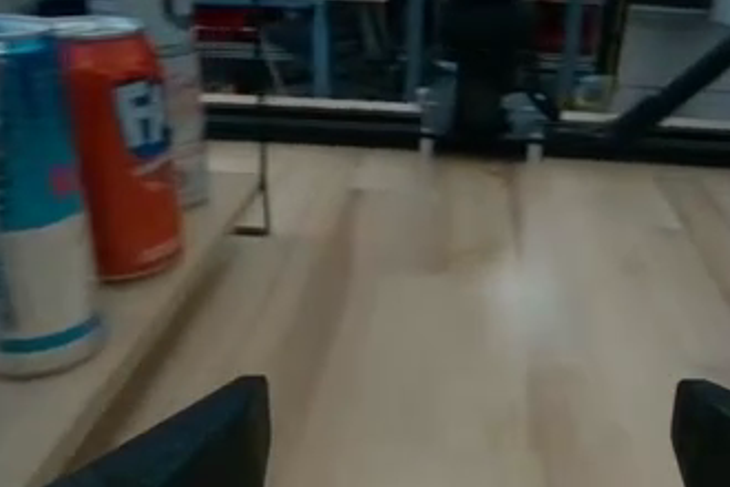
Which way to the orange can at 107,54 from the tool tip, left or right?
left
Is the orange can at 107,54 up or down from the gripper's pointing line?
up
